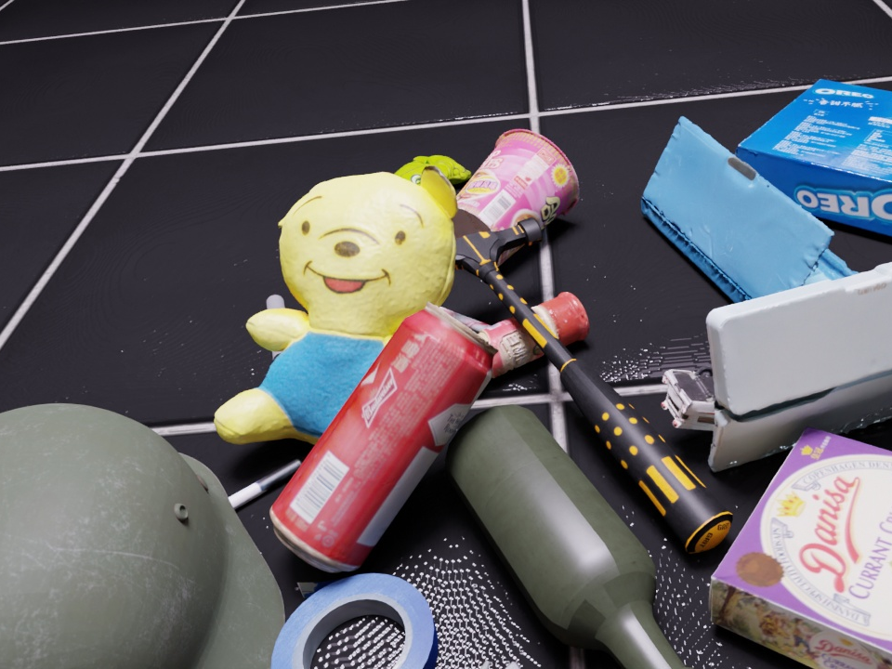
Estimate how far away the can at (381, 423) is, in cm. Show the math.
Endpoints: (465, 324), (300, 558)
Physical size ~ 17.9 cm
Apparent size = sqrt((465 - 300)**2 + (558 - 324)**2) = 286 px
Focal length ~ 850 px
Distance = focal length * physical size / apparent size = 850 * 17.9 / 286 = 53.2 cm
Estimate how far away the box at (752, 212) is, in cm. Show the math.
Endpoints: (672, 133), (853, 273)
Physical size ~ 19.4 cm
Apparent size = sqrt((853 - 672)**2 + (273 - 133)**2) = 229 px
Distance = focal length * physical size / apparent size = 850 * 19.4 / 229 = 72.0 cm
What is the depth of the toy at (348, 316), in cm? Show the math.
Endpoints: (392, 173), (303, 441)
Physical size ~ 20.4 cm
Apparent size = sqrt((392 - 303)**2 + (441 - 173)**2) = 282 px
Distance = focal length * physical size / apparent size = 850 * 20.4 / 282 = 61.5 cm
